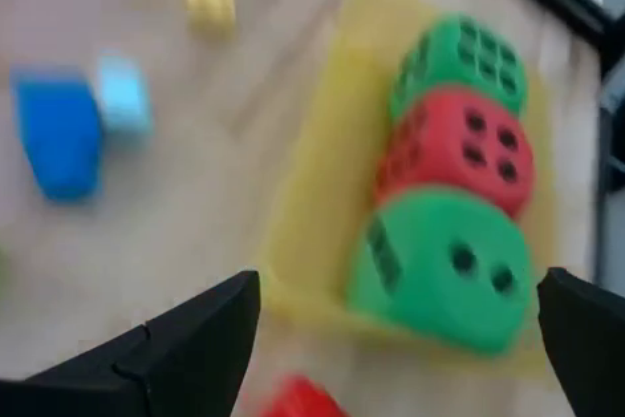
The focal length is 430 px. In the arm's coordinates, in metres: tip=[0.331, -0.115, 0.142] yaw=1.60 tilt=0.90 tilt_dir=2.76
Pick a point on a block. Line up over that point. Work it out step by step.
Block: pixel (441, 272)
Spot straight below the gripper: (251, 359)
Offset right in the picture ≈ 0.068 m
Offset up in the picture ≈ 0.034 m
Picture right, in the arm's axes = (cos(yaw), sin(yaw)) = (cos(1.60), sin(1.60)) = (-0.029, 1.000)
Picture up, in the arm's axes = (-sin(yaw), cos(yaw)) = (-1.000, -0.029)
Move = offset right · picture right + offset up · picture up = 0.068 · (-0.029, 1.000) + 0.034 · (-1.000, -0.029) = (-0.036, 0.067) m
New position = tip + move = (0.331, -0.115) + (-0.036, 0.067) = (0.295, -0.048) m
Distance to move = √((-0.036)² + 0.067²) = 0.076 m
Lined up to begin with (within 0.02 m)? 0.076 ≥ 0.02, so no
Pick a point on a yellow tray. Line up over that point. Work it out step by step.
Yellow tray: pixel (323, 198)
Spot straight below the gripper: (251, 359)
Offset right in the picture ≈ 0.038 m
Offset up in the picture ≈ 0.107 m
Picture right, in the arm's axes = (cos(yaw), sin(yaw)) = (cos(1.60), sin(1.60)) = (-0.029, 1.000)
Picture up, in the arm's axes = (-sin(yaw), cos(yaw)) = (-1.000, -0.029)
Move = offset right · picture right + offset up · picture up = 0.038 · (-0.029, 1.000) + 0.107 · (-1.000, -0.029) = (-0.108, 0.035) m
New position = tip + move = (0.331, -0.115) + (-0.108, 0.035) = (0.223, -0.080) m
Distance to move = √((-0.108)² + 0.035²) = 0.114 m
Lined up to begin with (within 0.02 m)? 0.114 ≥ 0.02, so no
